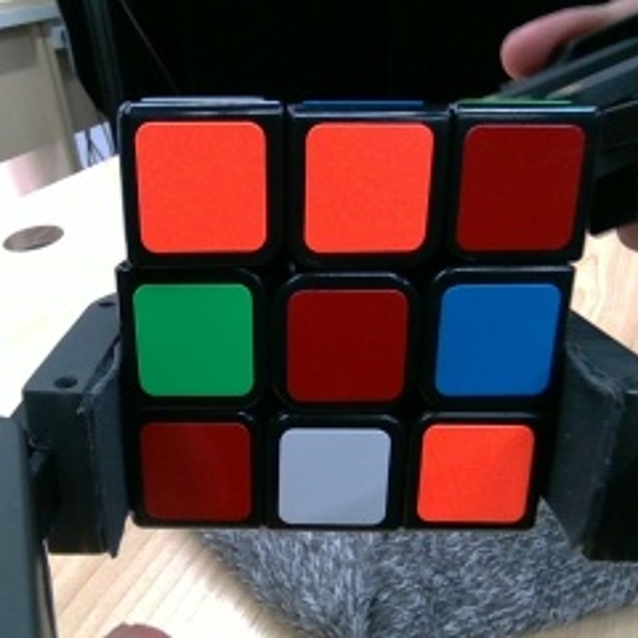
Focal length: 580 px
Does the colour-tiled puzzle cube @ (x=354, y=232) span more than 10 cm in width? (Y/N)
N
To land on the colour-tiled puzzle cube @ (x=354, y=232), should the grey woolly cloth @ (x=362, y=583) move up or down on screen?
up
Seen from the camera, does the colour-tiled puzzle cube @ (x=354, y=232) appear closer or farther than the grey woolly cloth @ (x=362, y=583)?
closer
